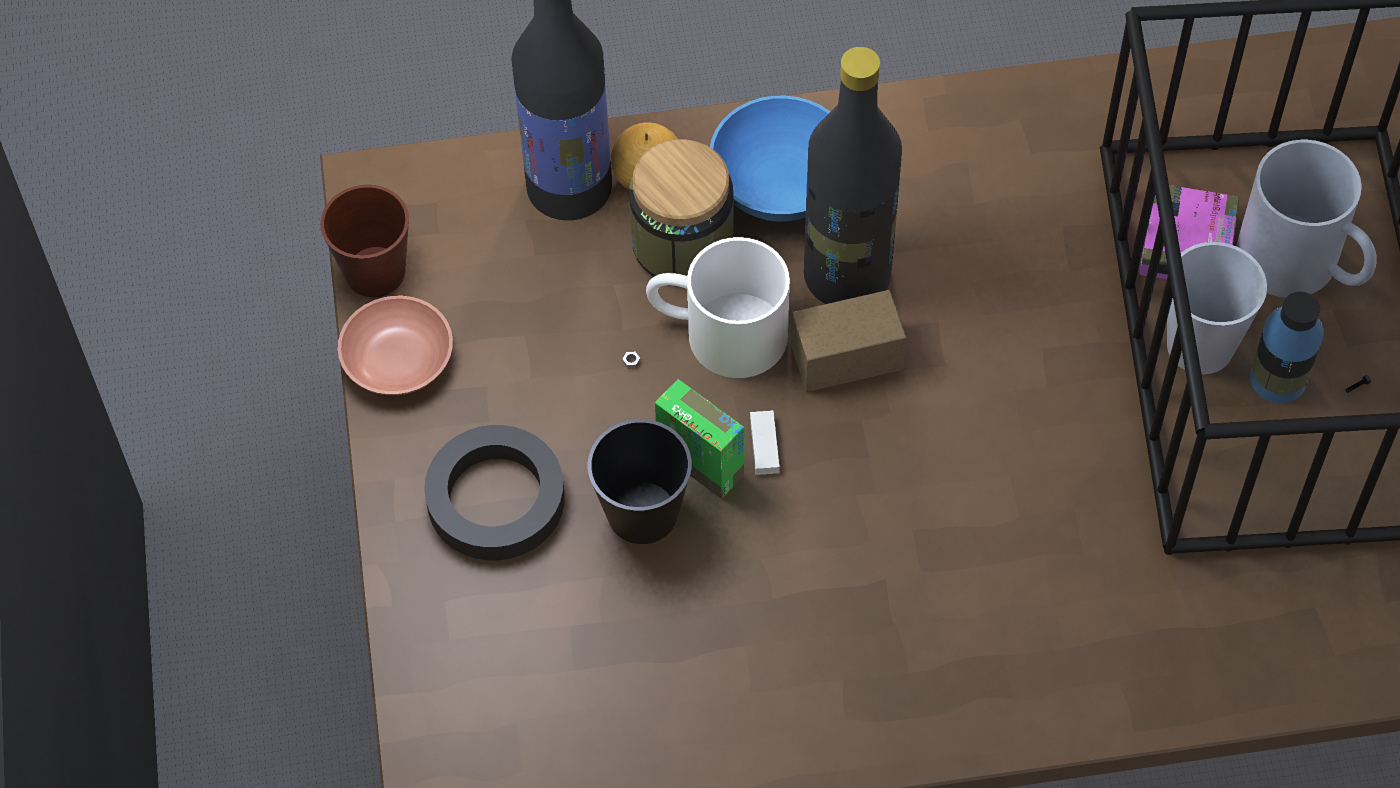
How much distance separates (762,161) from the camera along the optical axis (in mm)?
2486

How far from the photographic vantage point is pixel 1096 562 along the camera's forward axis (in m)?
2.289

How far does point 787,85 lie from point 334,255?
1028mm

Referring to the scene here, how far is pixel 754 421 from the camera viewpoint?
2346 millimetres

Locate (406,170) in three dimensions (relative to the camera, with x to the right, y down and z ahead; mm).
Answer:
(-260, -198, 2491)

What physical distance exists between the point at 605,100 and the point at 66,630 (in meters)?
0.656

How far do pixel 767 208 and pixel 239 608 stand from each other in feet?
2.718

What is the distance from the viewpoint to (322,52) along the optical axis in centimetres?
331.5

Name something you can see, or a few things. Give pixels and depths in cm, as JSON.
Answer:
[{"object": "mug", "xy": [1309, 197], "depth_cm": 242.3}, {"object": "cup", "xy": [640, 478], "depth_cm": 232.2}]

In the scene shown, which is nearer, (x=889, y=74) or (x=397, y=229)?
(x=397, y=229)

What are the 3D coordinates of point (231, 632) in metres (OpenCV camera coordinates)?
(-0.490, 0.249, 2.938)

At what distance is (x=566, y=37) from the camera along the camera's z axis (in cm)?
227.3

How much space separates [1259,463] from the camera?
2163 millimetres

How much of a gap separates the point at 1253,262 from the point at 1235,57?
0.612ft

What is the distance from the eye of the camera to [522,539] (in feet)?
7.476

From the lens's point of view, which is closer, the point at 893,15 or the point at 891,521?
the point at 891,521

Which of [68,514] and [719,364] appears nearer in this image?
[719,364]

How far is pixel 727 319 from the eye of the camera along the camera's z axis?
2.405 meters
